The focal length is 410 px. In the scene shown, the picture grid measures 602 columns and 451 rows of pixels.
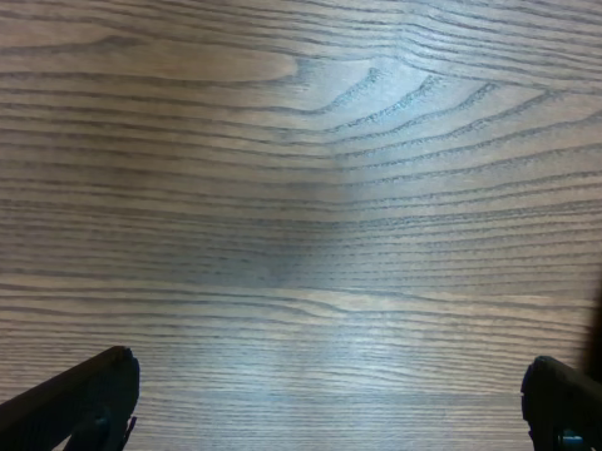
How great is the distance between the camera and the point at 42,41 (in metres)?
0.190

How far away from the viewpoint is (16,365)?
23.9 centimetres

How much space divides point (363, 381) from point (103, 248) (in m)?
0.168

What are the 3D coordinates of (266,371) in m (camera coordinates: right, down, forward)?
(-0.020, 0.088, 0.247)

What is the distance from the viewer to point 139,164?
0.208 m

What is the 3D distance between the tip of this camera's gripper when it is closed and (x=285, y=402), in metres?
0.178

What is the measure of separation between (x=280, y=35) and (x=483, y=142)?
0.117 metres

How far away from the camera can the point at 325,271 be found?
0.228 metres

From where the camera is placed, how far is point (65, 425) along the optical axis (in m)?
0.074

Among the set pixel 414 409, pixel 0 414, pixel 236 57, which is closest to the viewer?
pixel 0 414

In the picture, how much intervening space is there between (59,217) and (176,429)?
0.471 feet

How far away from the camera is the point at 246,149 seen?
207mm

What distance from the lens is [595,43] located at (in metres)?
0.195

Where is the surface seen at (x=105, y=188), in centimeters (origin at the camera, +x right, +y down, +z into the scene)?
(-9.7, -1.8, 21.1)

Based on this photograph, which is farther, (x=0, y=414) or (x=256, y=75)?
(x=256, y=75)

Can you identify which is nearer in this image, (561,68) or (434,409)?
(561,68)

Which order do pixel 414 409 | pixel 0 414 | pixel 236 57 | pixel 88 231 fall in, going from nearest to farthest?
pixel 0 414 < pixel 236 57 < pixel 88 231 < pixel 414 409

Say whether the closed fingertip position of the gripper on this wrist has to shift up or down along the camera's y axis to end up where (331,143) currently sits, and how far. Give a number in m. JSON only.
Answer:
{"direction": "up", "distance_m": 0.076}

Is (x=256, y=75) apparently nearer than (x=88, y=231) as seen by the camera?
Yes

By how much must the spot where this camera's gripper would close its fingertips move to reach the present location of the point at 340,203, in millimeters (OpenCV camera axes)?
(15, -46, 122)

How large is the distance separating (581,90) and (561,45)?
27 millimetres

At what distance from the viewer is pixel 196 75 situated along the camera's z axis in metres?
0.196

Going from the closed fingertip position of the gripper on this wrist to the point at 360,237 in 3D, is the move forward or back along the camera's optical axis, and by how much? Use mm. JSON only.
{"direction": "forward", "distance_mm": 128}

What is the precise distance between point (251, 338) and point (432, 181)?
0.447 feet

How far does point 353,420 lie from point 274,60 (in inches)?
8.67

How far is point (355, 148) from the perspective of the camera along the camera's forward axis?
0.684 ft

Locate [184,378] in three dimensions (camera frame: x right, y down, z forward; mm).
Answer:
(-68, 91, 246)
